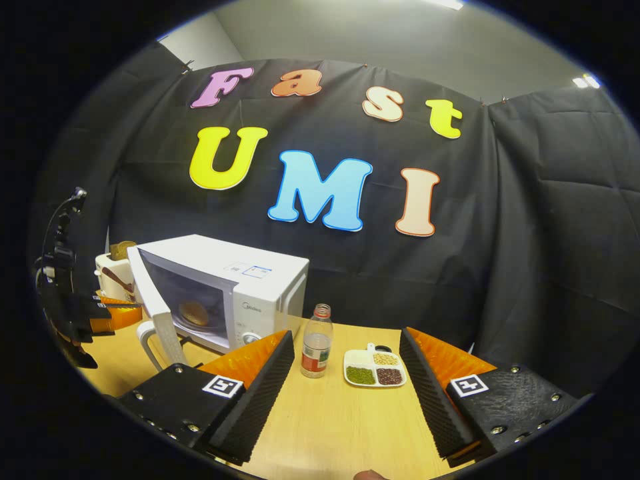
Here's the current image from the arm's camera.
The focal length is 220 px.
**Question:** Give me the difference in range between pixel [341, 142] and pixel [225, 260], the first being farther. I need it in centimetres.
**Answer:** 29.0cm

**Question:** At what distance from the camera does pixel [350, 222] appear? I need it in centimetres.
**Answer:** 78.5cm

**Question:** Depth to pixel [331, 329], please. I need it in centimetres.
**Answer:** 40.8cm

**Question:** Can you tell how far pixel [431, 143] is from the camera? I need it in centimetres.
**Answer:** 73.6cm

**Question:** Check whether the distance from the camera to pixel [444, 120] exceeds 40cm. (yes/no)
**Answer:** Yes

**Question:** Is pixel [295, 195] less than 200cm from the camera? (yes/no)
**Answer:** Yes

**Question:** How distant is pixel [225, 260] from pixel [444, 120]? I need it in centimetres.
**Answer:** 107.0cm

